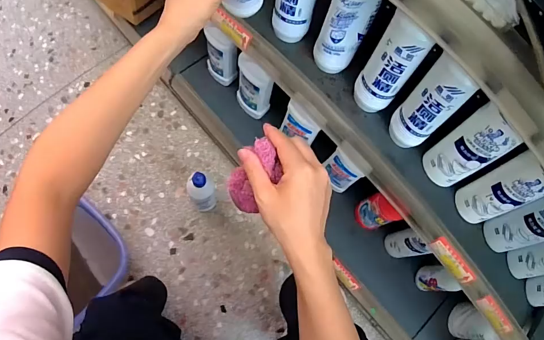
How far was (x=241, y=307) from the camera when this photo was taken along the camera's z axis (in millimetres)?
847

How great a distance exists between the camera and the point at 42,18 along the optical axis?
38.85 inches

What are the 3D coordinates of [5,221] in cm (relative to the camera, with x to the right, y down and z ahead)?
(-22.2, 5.2, 23.3)

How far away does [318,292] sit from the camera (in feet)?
1.106

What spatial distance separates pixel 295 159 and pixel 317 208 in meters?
0.052

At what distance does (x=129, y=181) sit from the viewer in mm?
902

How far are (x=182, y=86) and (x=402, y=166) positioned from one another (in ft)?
1.928

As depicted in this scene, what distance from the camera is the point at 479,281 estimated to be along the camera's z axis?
0.450 meters

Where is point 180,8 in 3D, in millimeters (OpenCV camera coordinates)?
(-96, -174, 341)

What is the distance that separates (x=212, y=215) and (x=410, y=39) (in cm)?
68.6

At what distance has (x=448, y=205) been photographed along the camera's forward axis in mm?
500

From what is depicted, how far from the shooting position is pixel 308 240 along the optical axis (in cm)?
33.7

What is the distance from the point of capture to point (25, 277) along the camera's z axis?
7.45 inches

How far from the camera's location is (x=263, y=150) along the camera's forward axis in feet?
1.172

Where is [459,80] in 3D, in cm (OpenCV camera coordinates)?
(20.9, -8.9, 33.5)
